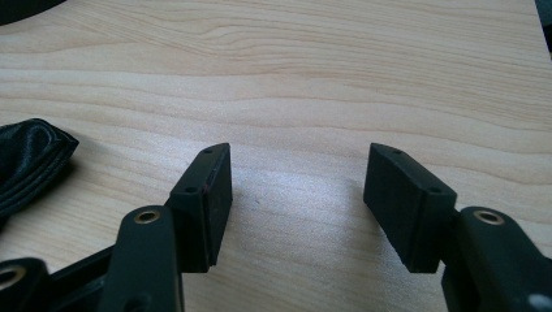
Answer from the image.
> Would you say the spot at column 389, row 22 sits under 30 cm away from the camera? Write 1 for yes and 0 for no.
1
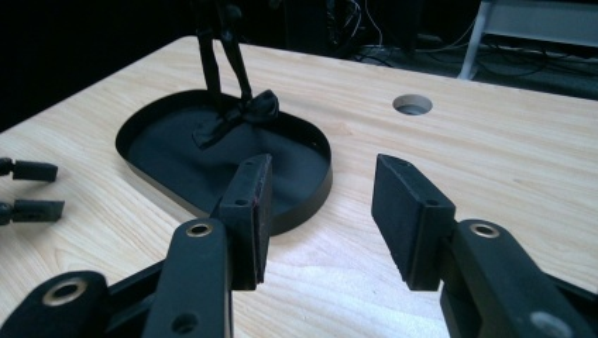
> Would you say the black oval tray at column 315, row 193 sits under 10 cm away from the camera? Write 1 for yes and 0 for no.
0
